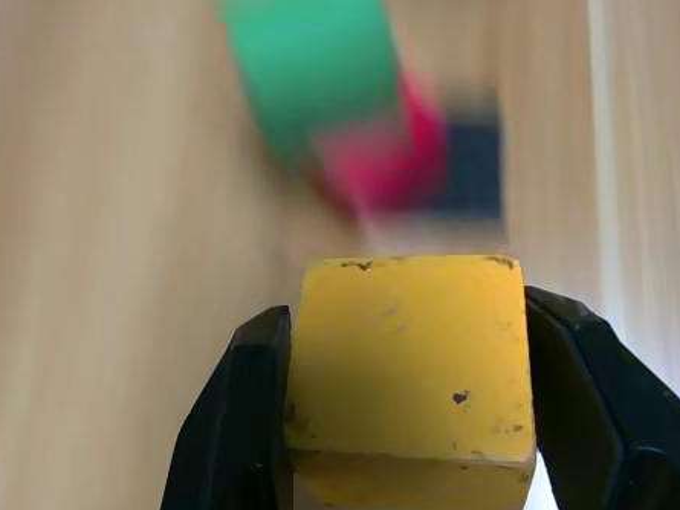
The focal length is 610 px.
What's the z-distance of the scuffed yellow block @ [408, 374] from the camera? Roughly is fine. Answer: 4in
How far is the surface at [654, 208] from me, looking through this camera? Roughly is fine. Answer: 8in
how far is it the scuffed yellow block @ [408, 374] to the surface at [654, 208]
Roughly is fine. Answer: 6in
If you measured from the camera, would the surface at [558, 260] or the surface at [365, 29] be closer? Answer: The surface at [365, 29]
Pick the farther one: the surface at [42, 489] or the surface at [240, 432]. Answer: The surface at [42, 489]
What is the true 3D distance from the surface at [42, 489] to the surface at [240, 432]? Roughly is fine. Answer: 6in
